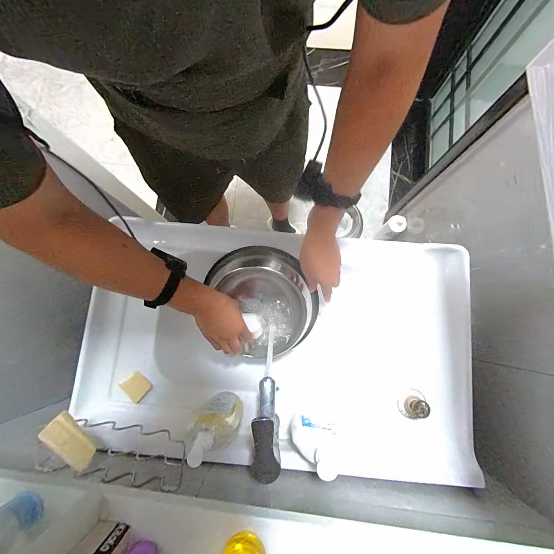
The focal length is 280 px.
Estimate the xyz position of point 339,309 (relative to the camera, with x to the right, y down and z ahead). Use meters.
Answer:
(0.159, 0.083, 0.707)

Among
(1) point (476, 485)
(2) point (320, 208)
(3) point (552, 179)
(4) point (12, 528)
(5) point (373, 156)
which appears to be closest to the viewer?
(4) point (12, 528)

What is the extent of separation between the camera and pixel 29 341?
24.33 inches

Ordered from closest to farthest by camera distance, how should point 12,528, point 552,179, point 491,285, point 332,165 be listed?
point 12,528
point 552,179
point 332,165
point 491,285

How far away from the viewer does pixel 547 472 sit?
1.638 ft

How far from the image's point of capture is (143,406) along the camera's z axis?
0.591m

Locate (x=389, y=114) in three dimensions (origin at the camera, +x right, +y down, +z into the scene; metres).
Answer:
(0.131, -0.190, 0.325)

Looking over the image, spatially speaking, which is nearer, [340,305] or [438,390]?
[438,390]

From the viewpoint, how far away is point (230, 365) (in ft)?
2.256

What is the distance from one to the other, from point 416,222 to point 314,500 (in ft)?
3.347

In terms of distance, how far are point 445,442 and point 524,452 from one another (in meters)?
0.154

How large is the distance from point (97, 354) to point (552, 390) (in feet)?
2.949

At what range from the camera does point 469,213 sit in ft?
2.442

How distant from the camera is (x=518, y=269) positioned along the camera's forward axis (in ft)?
1.942

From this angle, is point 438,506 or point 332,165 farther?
point 438,506

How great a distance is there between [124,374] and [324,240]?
50.9 cm

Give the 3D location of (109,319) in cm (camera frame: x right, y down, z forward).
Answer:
(-35.7, 9.1, 59.0)

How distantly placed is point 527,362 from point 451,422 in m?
0.203

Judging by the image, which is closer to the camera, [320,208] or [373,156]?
[373,156]

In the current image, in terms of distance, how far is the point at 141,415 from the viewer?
0.585 metres

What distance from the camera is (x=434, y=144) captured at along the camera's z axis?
1311 millimetres

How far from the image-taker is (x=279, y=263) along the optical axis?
0.627 metres

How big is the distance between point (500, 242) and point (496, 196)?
111 mm
